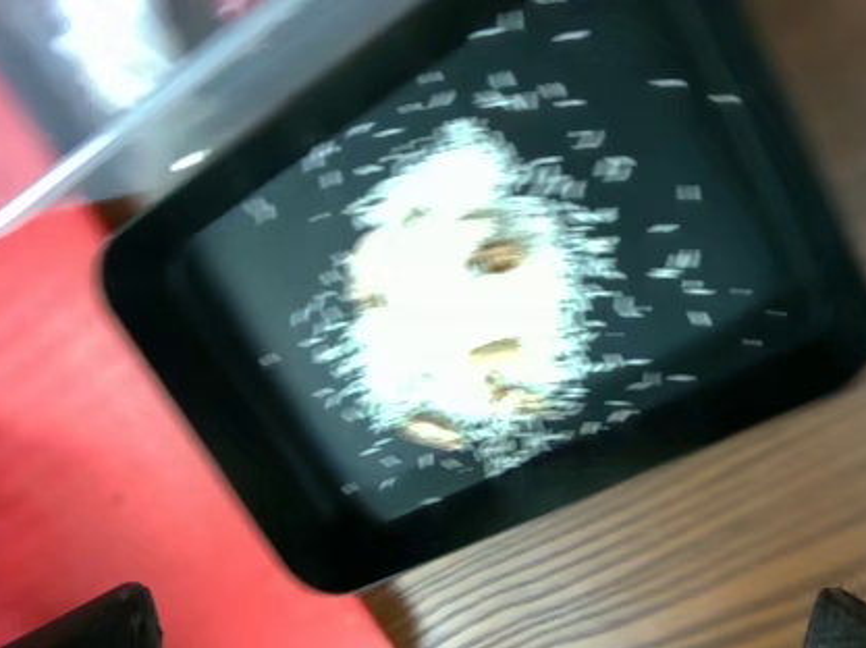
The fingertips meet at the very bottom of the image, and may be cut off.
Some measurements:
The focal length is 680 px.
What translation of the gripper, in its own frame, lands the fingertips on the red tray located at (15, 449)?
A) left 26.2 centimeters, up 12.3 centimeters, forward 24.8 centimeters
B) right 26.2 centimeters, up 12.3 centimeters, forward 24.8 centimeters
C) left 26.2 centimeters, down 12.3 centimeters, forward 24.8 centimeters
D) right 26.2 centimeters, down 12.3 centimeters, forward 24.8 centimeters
C) left 26.2 centimeters, down 12.3 centimeters, forward 24.8 centimeters
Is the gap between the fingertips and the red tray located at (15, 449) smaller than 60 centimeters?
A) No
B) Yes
B) Yes
